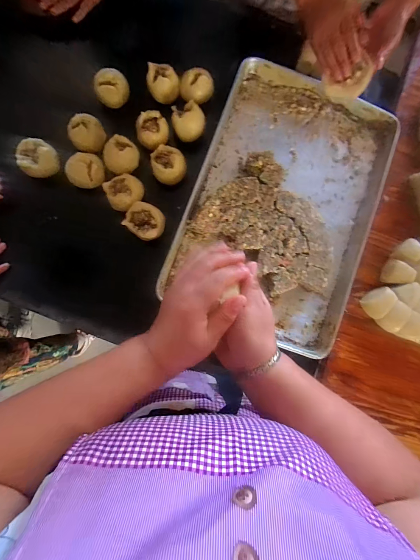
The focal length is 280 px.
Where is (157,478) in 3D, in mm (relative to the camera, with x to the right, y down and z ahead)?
(-38, 142, 199)

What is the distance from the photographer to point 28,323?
4.083ft

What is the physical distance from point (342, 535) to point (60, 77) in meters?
1.032

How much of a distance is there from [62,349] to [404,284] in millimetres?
1085

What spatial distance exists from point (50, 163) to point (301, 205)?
55.5 cm

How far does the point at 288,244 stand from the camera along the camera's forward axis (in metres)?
0.609

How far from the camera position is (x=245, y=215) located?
1.995 feet

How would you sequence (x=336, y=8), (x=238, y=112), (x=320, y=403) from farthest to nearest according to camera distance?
(x=238, y=112), (x=336, y=8), (x=320, y=403)

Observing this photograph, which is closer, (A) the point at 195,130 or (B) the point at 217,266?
(B) the point at 217,266

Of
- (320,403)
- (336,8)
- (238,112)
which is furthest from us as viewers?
(238,112)

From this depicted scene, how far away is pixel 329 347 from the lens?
0.612 meters

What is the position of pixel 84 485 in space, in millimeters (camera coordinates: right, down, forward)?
(-87, 142, 192)

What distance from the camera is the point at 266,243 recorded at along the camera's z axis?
0.608 meters

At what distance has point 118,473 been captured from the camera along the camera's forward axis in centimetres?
20.1

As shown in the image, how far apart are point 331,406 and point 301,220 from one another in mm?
417

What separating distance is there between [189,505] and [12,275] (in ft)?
2.050

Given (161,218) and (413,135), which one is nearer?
(161,218)

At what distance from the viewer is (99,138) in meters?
0.618

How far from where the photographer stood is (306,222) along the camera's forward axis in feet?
2.017

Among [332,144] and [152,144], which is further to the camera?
[332,144]

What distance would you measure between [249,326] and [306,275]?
0.358 metres

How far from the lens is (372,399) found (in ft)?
2.045

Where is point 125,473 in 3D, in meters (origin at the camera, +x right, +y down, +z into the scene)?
(-0.061, 0.140, 0.202)
